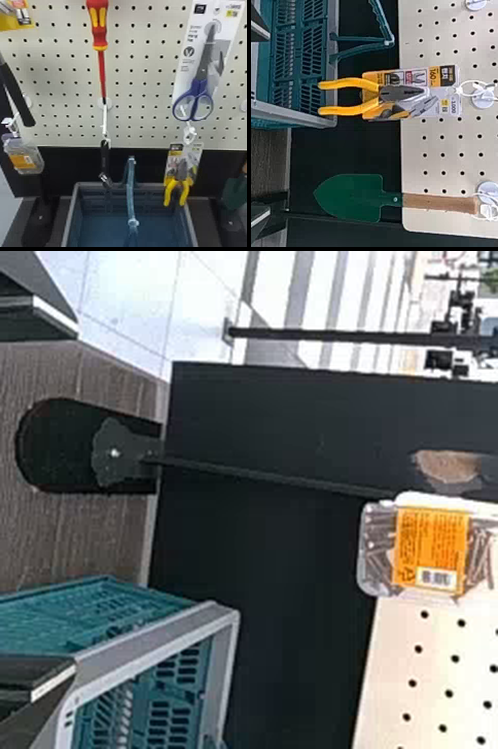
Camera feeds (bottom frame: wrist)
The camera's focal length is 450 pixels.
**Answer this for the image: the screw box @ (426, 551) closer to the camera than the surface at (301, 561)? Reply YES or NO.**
YES

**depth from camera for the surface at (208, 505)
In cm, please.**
Somewhere near 48.3 cm.

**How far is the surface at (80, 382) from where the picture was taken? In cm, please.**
Estimated at 41.8 cm.

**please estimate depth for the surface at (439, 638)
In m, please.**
Maybe 0.354 m.

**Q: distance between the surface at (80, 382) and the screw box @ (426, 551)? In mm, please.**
Looks like 330 mm.

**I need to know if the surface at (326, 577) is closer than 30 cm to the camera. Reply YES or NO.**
NO

